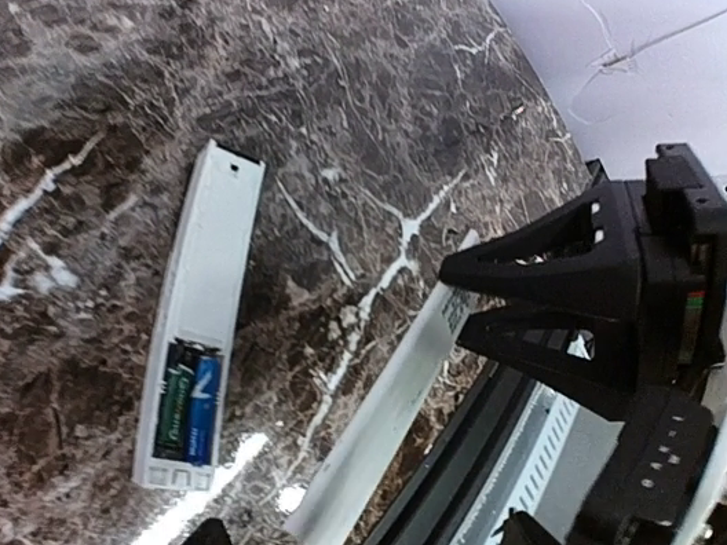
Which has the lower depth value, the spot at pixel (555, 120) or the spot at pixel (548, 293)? the spot at pixel (548, 293)
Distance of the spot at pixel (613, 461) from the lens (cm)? 9.0 centimeters
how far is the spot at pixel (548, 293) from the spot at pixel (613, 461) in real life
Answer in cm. 6.6 centimeters
